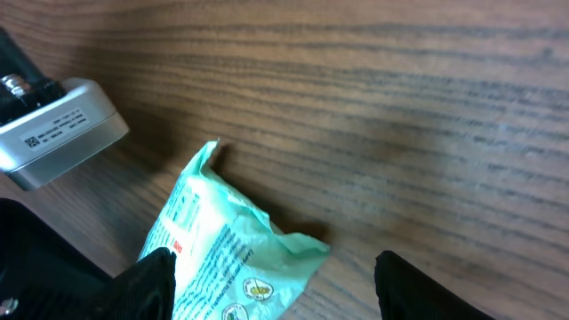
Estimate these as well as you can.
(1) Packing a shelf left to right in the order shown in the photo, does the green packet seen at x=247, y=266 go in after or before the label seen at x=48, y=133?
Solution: after
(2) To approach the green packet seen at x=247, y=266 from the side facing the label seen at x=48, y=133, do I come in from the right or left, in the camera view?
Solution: left
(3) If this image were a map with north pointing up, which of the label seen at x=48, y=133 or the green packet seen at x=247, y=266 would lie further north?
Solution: the label
